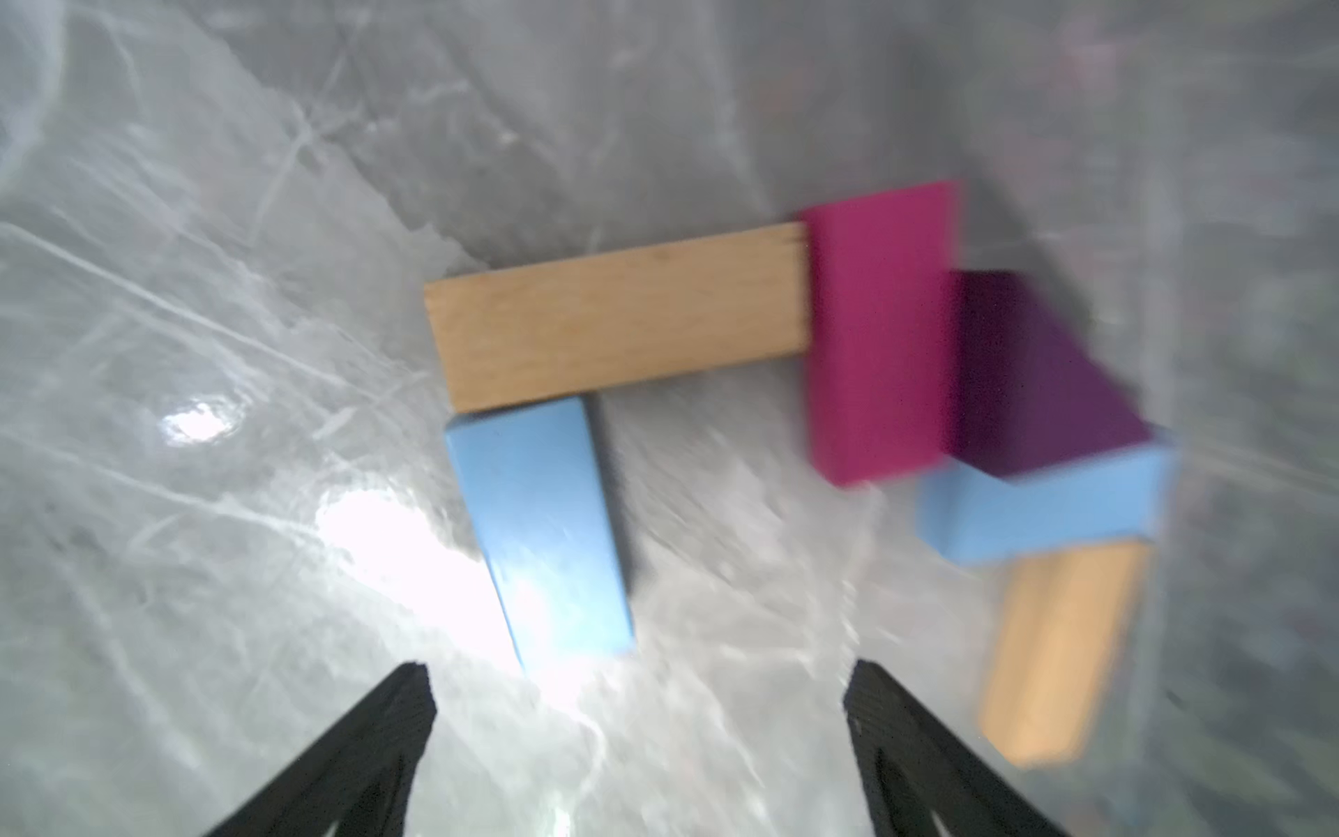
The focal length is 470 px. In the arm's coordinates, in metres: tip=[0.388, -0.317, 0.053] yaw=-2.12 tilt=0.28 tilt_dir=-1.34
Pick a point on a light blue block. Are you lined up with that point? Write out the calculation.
Light blue block: at (540, 537)
Going straight down, the gripper lands at: (636, 615)
Gap right in the image ~ -0.022 m
Gap up in the image ~ 0.022 m
Image right, in the arm's axes = (cos(yaw), sin(yaw)) = (cos(-2.12), sin(-2.12)) = (-0.522, -0.853)
Image up, in the arm's axes = (-sin(yaw), cos(yaw)) = (0.853, -0.522)
Move = gap right * image right + gap up * image up = -0.022 * (-0.522, -0.853) + 0.022 * (0.853, -0.522) = (0.030, 0.007) m
New position = tip + move = (0.388, -0.317) + (0.030, 0.007) = (0.418, -0.310) m
Distance to move = sqrt(0.030**2 + 0.007**2) = 0.031 m
Lined up (within 0.02 m)? 0.031 >= 0.02, so no
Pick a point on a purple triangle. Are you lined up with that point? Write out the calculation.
Purple triangle: at (1037, 376)
Going straight down, the gripper lands at: (636, 615)
Gap right in the image ~ 0.083 m
Gap up in the image ~ 0.056 m
Image right, in the arm's axes = (cos(yaw), sin(yaw)) = (cos(-2.12), sin(-2.12)) = (-0.522, -0.853)
Image up, in the arm's axes = (-sin(yaw), cos(yaw)) = (0.853, -0.522)
Move = gap right * image right + gap up * image up = 0.083 * (-0.522, -0.853) + 0.056 * (0.853, -0.522) = (0.004, -0.100) m
New position = tip + move = (0.388, -0.317) + (0.004, -0.100) = (0.392, -0.417) m
Distance to move = sqrt(0.004**2 + (-0.100)**2) = 0.100 m
Lined up (within 0.02 m)? 0.100 >= 0.02, so no
